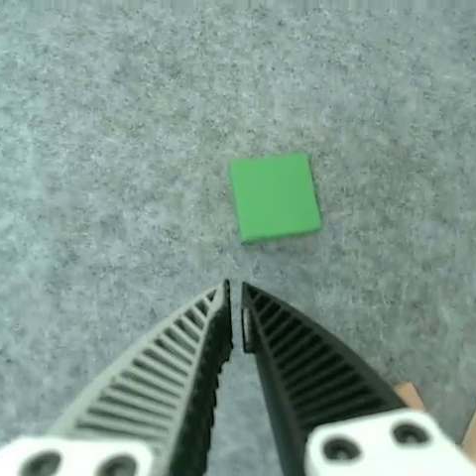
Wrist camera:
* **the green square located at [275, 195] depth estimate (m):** 0.173
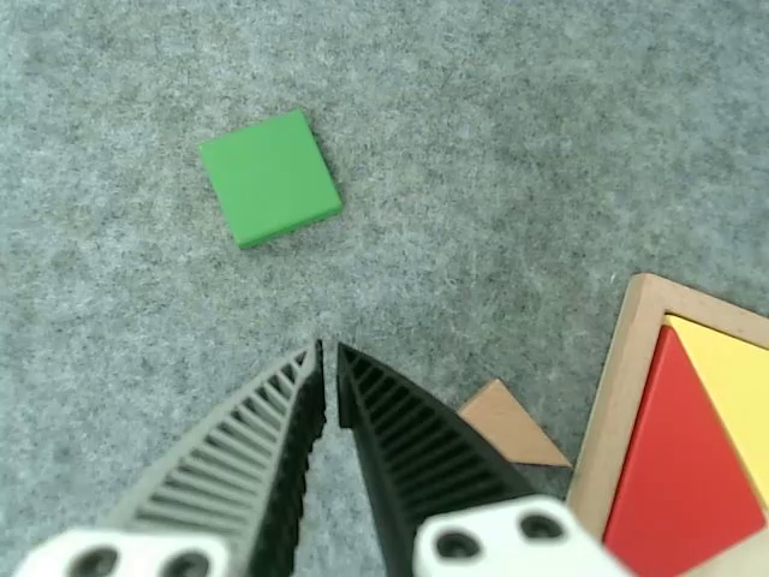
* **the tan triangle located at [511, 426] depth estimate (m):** 0.166
